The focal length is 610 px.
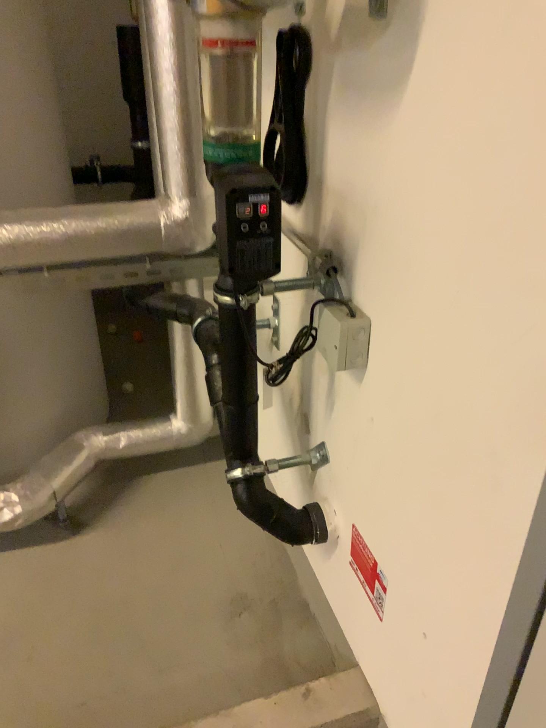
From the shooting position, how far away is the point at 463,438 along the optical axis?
666 millimetres

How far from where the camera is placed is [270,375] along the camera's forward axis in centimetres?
99

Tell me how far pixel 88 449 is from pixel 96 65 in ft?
4.94

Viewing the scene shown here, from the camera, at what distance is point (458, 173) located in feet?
1.97

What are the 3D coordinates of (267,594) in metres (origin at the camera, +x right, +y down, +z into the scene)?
(-0.01, 0.55, 1.40)

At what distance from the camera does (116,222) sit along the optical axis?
1.13 meters

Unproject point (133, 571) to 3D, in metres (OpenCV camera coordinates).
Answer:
(-0.34, 0.52, 1.47)

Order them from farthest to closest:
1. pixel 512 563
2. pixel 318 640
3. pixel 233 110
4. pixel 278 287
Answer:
1. pixel 318 640
2. pixel 278 287
3. pixel 233 110
4. pixel 512 563

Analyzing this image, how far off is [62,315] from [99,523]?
0.56m

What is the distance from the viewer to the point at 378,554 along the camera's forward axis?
0.95 metres

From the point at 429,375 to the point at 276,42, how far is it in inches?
25.5

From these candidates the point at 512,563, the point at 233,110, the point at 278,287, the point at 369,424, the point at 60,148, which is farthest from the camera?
the point at 60,148

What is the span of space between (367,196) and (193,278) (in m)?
0.67

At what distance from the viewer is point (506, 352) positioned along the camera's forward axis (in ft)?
1.86

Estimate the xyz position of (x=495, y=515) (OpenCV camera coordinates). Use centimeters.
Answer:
(23, 16, 62)

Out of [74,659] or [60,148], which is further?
[60,148]

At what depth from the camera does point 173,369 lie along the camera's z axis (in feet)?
5.67

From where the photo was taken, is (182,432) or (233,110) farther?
(182,432)

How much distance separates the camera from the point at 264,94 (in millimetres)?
969

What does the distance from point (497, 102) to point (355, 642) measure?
37.4 inches

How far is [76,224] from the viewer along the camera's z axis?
1.14m

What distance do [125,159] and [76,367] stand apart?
1.06 metres

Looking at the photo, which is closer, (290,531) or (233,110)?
(233,110)
